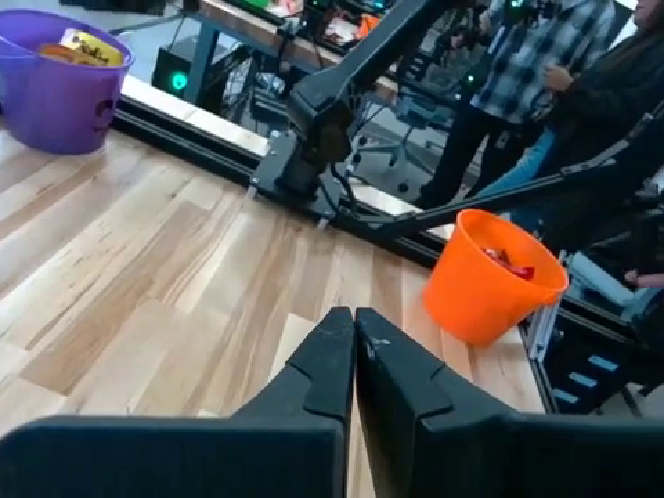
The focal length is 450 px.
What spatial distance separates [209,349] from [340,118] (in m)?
0.322

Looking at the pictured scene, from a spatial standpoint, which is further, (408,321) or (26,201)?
(408,321)

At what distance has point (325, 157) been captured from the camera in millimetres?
584

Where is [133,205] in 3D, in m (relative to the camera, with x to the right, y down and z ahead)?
(-0.225, -0.049, 0.498)

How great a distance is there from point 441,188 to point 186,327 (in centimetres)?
239.4

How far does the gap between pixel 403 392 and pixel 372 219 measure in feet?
1.914

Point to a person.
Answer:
(559, 75)

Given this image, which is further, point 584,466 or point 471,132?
point 471,132

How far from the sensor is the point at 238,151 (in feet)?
2.184

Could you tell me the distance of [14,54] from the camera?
0.430 meters

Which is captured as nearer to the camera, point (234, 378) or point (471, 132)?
point (234, 378)

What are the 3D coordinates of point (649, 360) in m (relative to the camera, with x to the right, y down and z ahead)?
(0.490, 0.172, 0.704)

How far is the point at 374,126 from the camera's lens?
3.388m

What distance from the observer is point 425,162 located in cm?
326.6

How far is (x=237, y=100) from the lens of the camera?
271.1 centimetres

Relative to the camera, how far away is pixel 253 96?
2709mm

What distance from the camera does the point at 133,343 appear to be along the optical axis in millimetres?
363

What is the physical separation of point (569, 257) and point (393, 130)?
2.918 m
